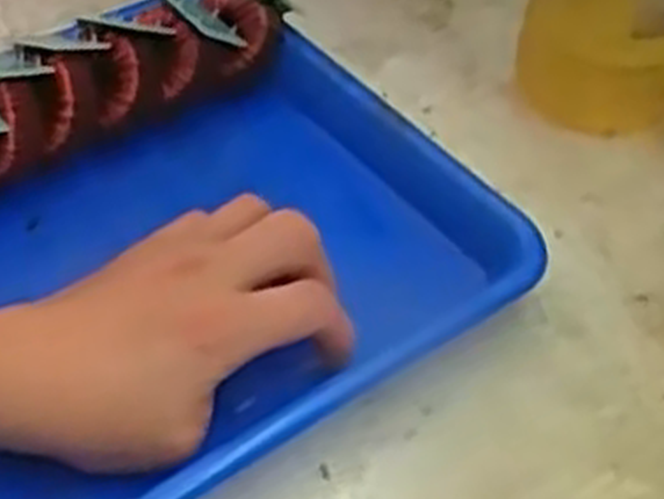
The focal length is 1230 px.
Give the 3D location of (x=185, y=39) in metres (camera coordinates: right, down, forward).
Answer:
(-0.069, -0.098, 0.568)

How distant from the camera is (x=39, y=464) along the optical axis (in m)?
0.45

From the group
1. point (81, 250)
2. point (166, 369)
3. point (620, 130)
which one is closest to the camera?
point (166, 369)

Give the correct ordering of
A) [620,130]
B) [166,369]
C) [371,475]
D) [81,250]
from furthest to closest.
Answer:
[620,130] > [81,250] > [371,475] > [166,369]

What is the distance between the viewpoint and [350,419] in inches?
19.20

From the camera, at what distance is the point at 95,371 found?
417 millimetres

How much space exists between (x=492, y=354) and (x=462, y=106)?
0.513 ft

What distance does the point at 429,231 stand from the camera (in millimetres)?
541

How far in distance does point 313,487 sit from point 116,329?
0.327 ft

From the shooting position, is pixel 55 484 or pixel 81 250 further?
pixel 81 250

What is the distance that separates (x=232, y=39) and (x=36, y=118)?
0.11 metres

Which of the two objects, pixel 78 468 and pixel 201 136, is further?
pixel 201 136

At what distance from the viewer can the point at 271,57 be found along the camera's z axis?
58.5cm

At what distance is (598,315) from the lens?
53.7cm

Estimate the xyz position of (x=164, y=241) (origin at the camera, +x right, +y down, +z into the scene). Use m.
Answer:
(-0.066, -0.003, 0.483)

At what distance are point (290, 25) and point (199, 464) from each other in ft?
0.84

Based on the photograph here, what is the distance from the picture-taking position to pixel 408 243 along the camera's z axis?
538 mm

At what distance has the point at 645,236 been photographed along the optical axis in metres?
0.58

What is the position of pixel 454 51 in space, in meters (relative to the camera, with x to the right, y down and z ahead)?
(0.065, -0.106, 0.657)

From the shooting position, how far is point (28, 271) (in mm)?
537

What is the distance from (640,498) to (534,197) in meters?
0.16

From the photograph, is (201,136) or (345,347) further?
(201,136)

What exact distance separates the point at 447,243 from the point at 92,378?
0.18 m
